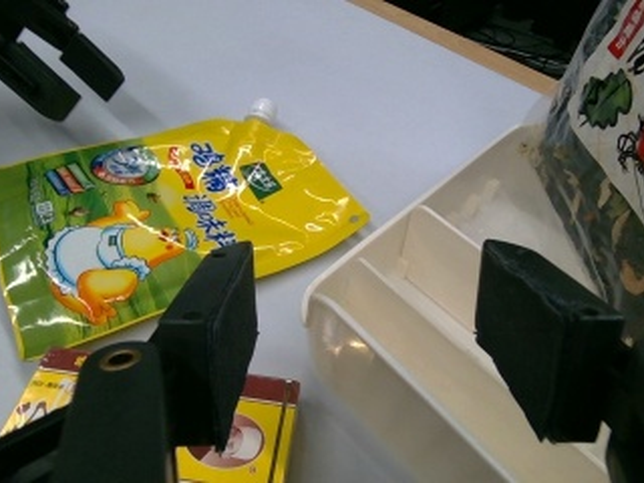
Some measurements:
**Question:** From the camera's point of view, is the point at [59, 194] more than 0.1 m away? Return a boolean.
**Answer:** true

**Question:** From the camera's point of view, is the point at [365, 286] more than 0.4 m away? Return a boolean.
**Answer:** false

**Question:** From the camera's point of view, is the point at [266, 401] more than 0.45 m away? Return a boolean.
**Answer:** false

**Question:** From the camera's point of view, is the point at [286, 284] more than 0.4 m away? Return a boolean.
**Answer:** false

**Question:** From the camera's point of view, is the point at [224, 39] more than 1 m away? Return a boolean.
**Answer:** false

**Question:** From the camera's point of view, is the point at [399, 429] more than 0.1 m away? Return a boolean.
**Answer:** true

